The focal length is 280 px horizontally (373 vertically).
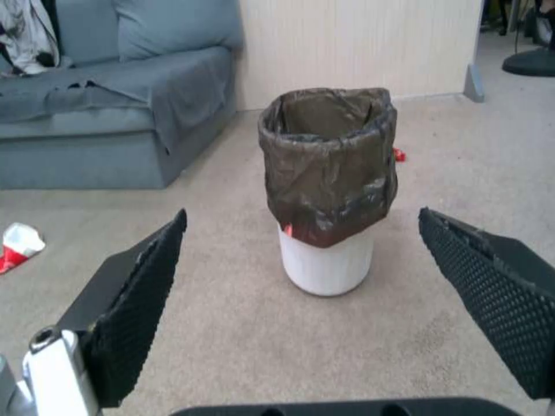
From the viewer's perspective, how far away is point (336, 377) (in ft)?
1.41

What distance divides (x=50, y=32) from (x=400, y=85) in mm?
1949

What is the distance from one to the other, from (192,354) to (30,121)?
1102 millimetres

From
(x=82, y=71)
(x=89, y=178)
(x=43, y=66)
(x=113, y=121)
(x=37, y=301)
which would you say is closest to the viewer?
(x=37, y=301)

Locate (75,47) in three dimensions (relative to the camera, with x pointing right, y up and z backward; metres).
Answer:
(-1.172, 0.722, -1.646)

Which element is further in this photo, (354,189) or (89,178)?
(89,178)

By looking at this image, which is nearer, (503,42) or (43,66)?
(43,66)

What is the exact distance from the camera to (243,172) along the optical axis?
3.601ft

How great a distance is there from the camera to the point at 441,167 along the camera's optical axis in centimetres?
87.9

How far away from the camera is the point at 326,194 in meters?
0.46

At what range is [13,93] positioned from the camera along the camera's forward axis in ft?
3.57

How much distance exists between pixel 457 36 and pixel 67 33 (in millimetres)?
2093

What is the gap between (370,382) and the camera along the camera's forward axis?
416 mm

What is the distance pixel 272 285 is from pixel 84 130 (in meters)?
0.89

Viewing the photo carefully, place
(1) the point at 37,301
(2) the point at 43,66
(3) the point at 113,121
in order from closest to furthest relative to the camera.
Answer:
(1) the point at 37,301, (3) the point at 113,121, (2) the point at 43,66

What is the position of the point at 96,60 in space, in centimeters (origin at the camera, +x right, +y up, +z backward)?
(-105.5, 66.6, -165.8)

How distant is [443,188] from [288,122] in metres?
0.47

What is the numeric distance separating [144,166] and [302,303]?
800 mm

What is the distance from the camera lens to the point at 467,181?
794 mm

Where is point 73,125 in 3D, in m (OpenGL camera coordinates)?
(-0.745, 0.239, -1.039)

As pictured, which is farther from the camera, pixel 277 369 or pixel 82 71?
pixel 82 71

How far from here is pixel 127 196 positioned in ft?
3.46

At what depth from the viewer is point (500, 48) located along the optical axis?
2040 mm
